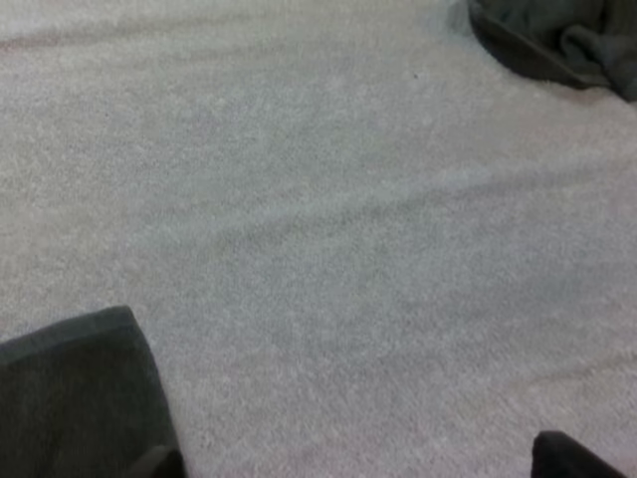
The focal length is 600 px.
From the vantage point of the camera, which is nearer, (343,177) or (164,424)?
(164,424)

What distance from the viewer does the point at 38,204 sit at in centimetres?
35.9

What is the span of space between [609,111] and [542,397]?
0.840ft

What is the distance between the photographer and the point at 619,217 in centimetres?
46.4

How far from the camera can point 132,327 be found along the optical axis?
13.01 inches

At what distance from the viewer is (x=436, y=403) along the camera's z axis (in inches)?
14.84

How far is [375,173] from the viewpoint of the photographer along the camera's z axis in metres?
0.420

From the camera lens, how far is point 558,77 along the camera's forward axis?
1.611 ft

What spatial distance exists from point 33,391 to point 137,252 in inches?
3.72

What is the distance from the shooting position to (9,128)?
1.213 ft

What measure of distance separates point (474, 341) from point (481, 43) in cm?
24.5

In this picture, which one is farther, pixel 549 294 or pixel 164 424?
pixel 549 294

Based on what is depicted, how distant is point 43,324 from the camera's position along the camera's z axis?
0.338m

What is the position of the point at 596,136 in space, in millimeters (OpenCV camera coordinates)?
(212, -90, 490)

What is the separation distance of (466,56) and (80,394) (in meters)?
0.367

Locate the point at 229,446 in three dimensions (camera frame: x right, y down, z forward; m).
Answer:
(-0.057, 0.109, 0.339)

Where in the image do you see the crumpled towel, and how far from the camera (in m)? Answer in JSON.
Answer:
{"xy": [557, 40], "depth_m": 0.499}
